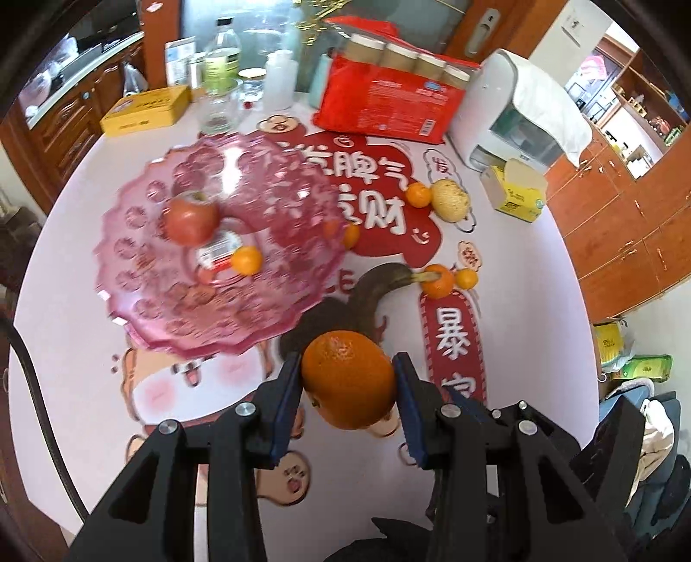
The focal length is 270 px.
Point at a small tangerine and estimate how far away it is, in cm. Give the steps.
Location: (247, 260)
Edges: (237, 272), (258, 249)
Size in pixels = √((258 − 237)² + (272 − 249)²) = 31 px
Actual size ≈ 3.3 cm
Depth = focal length × actual size / size in pixels = 270 × 3.3 / 31 = 28.7 cm
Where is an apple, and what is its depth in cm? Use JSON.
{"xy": [192, 218], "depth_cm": 24.1}
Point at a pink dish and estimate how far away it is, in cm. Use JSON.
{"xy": [216, 247], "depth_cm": 28.7}
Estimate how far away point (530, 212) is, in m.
0.46
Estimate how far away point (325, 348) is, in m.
0.10
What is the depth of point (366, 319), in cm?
27.6
